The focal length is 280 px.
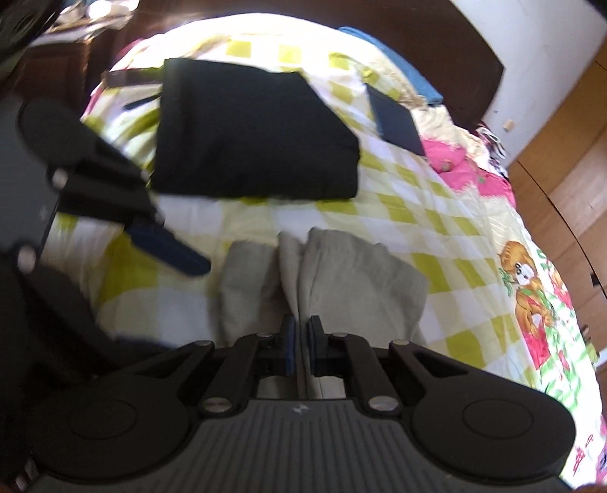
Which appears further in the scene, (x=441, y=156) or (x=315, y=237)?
(x=441, y=156)

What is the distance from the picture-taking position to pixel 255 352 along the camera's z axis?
0.276 feet

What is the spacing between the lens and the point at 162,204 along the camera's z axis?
224 mm

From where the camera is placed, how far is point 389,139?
1.918 feet

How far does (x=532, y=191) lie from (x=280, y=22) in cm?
219.6

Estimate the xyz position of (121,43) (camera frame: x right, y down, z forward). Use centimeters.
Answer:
(-43.6, -51.8, 44.0)

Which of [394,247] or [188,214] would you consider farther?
[394,247]

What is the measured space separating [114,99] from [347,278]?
386 mm

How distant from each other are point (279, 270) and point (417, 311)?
120 mm

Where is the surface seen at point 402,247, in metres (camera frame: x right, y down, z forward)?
(0.128, -0.009, 0.336)

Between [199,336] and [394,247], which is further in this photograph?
[394,247]

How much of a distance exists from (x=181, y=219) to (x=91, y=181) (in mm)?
127

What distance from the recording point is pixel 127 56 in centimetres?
36.9

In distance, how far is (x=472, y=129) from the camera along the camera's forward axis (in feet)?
3.902

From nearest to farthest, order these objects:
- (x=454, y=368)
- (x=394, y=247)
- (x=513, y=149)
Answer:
(x=454, y=368), (x=394, y=247), (x=513, y=149)

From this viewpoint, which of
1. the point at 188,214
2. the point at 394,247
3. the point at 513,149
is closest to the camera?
the point at 188,214

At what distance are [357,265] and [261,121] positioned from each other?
0.194m

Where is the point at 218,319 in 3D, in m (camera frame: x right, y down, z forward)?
(-0.051, 0.041, 0.173)

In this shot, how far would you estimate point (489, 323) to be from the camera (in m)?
0.323

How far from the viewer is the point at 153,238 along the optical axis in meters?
0.128

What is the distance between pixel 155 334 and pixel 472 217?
636 millimetres

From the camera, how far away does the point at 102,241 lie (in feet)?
0.582

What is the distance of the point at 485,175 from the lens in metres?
0.969
